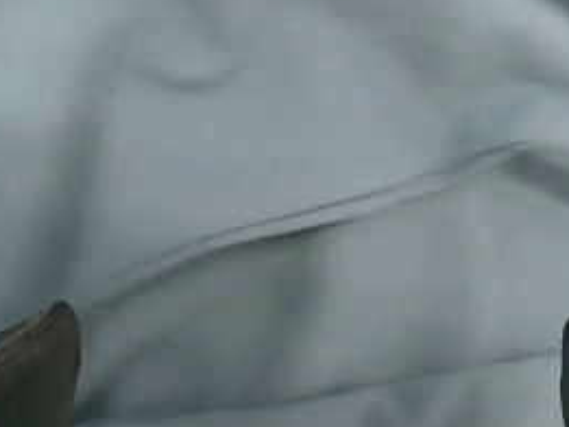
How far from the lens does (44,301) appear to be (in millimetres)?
179

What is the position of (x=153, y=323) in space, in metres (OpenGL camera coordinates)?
(-0.028, -0.024, -0.185)

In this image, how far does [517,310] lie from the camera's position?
0.217 meters

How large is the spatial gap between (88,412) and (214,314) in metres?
0.033

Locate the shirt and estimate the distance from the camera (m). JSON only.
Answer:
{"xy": [308, 72], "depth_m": 0.195}

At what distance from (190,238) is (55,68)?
45 mm

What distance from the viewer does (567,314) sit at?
0.223 m

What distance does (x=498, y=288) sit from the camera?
21.4 cm

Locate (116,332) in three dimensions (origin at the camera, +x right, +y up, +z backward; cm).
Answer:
(-3.5, -2.5, -18.3)

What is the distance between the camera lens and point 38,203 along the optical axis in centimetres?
17.7

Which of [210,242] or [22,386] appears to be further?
[210,242]

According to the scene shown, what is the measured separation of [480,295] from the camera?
0.697ft

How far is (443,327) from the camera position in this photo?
8.24 inches

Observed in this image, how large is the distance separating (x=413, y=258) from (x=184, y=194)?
0.058 meters

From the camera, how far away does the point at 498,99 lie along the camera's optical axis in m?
0.206

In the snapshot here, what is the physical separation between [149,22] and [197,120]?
0.074 ft
